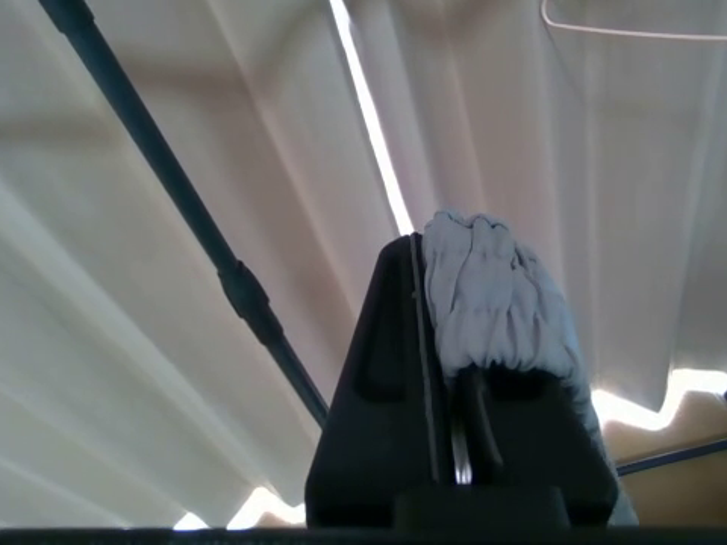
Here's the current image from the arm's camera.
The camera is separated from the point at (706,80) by 58.4 cm.
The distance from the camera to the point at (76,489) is 103.7 cm.
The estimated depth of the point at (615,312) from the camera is 87.3 cm.
